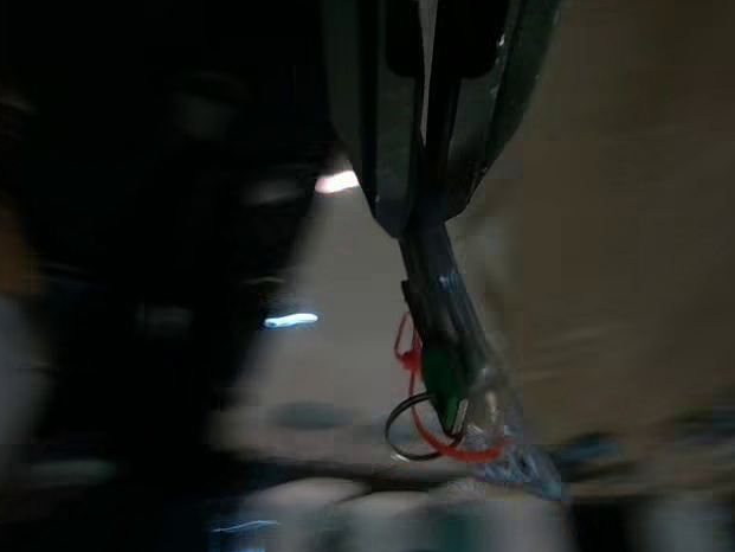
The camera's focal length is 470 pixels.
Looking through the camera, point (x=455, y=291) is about 10 centimetres away.
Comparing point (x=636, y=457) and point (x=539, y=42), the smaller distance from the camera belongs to point (x=539, y=42).
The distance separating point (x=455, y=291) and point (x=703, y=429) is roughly 94 centimetres.
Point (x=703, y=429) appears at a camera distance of 80 centimetres.
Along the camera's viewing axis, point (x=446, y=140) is 8 centimetres out.
